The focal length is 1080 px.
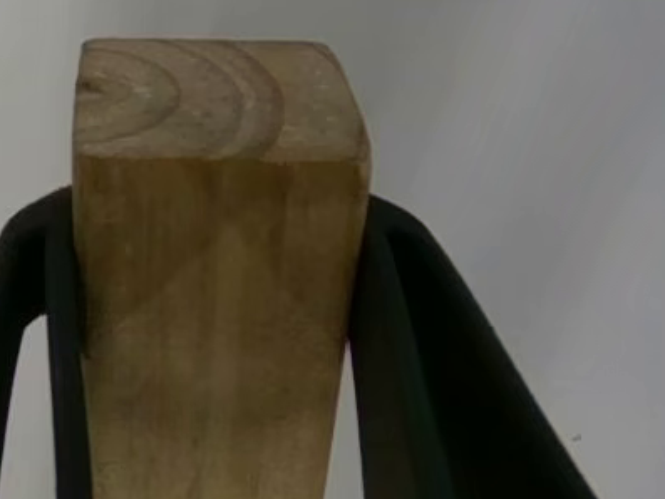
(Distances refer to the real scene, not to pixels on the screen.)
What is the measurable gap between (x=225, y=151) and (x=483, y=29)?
0.359 ft

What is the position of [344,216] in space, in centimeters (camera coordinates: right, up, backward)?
(0.1, 0.3, -10.6)

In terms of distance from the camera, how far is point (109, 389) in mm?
112

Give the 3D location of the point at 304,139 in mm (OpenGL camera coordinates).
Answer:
(-3, 11, -105)

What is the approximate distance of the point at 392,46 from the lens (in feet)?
0.658

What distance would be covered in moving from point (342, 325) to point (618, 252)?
0.128 metres

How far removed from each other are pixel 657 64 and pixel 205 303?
128 mm

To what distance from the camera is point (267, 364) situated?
0.372ft

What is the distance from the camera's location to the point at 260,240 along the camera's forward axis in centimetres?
10.6

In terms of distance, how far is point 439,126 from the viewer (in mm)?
210

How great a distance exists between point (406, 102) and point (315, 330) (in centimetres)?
10.2

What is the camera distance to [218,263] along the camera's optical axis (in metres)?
0.107

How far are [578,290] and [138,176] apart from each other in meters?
0.148

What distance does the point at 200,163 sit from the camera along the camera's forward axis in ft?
0.331

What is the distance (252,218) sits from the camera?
10.5 centimetres

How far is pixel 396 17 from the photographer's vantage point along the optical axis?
7.79 inches

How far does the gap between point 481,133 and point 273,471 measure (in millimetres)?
107

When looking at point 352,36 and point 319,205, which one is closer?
point 319,205

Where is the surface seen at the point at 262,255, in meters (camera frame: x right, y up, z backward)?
(-0.007, -0.001, -0.107)
